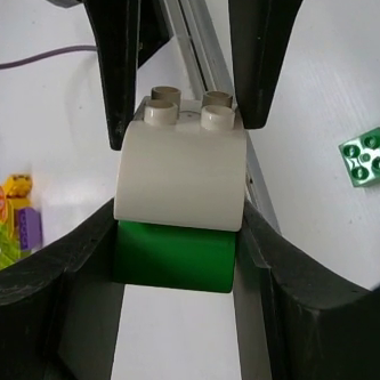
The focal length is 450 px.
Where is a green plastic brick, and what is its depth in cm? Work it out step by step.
Position in the image: (174, 258)
Edges: (171, 288), (177, 227)
Span in the image = sqrt((177 - 171)^2 + (288 - 227)^2) = 61 px
Physical span: about 1.7 cm
Depth = focal length * physical span / span in the image = 450 * 1.7 / 61 = 12.5 cm
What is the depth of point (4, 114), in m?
0.80
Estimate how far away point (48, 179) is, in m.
0.66
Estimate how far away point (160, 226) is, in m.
0.12
